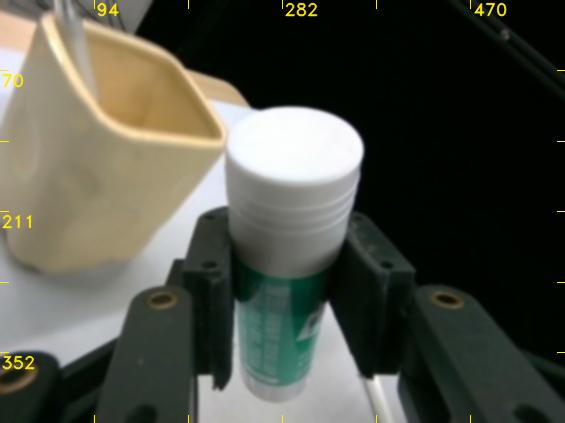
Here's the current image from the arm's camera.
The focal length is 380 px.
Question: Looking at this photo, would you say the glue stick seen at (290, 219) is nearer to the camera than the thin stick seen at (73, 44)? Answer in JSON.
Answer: {"result": true}

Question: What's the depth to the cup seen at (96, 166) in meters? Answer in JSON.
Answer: {"result_m": 0.153}

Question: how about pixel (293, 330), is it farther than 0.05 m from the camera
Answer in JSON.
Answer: {"result": true}

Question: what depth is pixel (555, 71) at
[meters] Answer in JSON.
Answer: {"result_m": 0.937}

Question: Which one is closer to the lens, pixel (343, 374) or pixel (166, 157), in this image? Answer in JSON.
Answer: {"result": "pixel (166, 157)"}

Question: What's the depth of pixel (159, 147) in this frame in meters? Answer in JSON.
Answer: {"result_m": 0.160}

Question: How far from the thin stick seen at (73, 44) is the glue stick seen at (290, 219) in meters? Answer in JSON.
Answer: {"result_m": 0.155}

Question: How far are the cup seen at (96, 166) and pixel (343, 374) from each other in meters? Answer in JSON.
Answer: {"result_m": 0.267}

